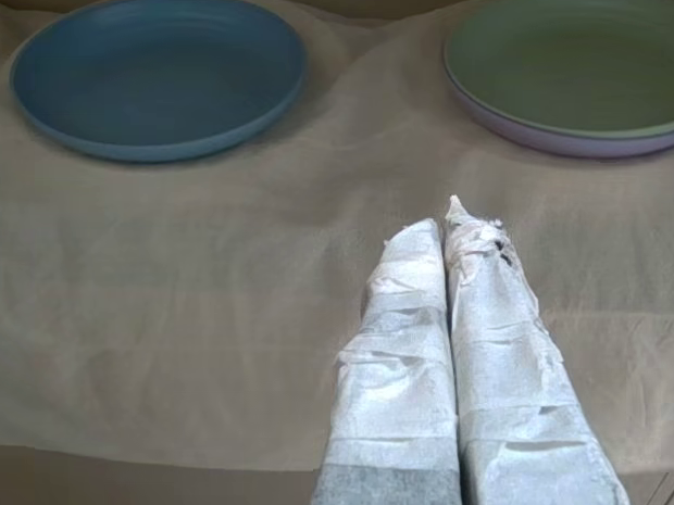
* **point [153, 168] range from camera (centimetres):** 44.1
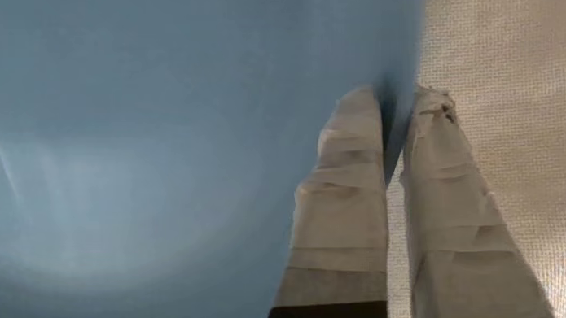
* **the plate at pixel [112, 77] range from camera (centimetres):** 16.5
